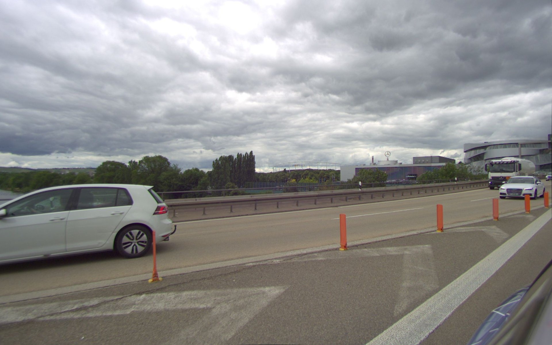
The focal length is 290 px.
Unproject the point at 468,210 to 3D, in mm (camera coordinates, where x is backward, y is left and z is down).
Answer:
(-11679, -8043, 1621)

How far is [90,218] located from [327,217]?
26.1 feet

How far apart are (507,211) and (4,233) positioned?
48.8 ft

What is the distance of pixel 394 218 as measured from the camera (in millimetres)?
9939

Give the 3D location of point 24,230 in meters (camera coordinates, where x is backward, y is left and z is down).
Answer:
(-4.77, 4.14, 0.99)

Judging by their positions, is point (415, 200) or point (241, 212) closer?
point (241, 212)

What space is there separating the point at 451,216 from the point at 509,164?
1099 inches

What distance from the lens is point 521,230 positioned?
7.39 metres

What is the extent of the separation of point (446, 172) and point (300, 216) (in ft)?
193

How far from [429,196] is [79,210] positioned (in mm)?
21767

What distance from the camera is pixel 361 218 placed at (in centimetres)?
1007

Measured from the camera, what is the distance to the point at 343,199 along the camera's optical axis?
18.7 m

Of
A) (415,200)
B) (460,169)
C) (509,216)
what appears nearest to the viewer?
(509,216)

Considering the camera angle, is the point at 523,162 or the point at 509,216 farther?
the point at 523,162

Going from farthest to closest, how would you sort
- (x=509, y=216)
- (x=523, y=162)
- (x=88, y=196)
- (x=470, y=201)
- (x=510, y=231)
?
(x=523, y=162) > (x=470, y=201) > (x=509, y=216) > (x=510, y=231) > (x=88, y=196)

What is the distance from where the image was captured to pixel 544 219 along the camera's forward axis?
29.5 feet

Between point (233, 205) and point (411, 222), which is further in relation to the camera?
point (233, 205)

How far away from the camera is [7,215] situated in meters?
4.79

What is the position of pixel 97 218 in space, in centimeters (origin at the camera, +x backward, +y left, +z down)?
(-523, 320, 86)

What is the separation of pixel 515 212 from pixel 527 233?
460cm

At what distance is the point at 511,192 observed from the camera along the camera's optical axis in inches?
702

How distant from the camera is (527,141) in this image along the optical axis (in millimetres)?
57447

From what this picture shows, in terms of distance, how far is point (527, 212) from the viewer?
10754 millimetres
